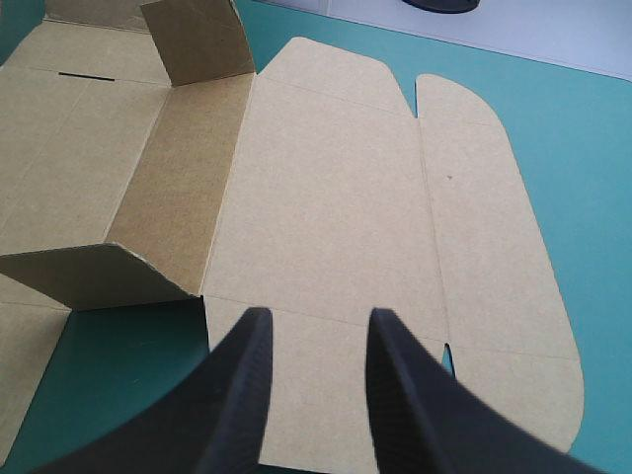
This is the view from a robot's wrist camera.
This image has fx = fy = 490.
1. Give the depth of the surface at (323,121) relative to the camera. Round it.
53 cm, roughly.
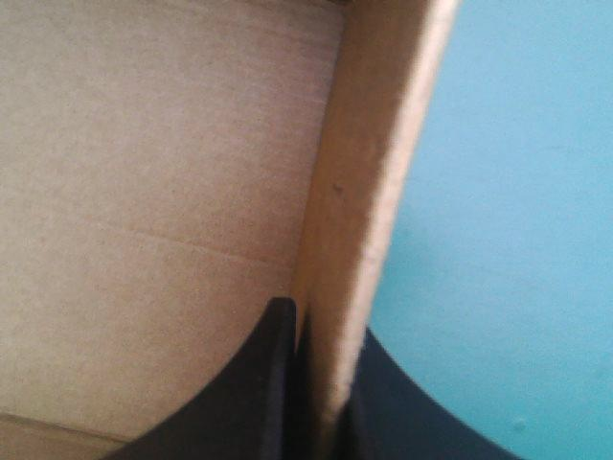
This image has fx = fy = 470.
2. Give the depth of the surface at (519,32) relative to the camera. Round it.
17 cm, roughly.
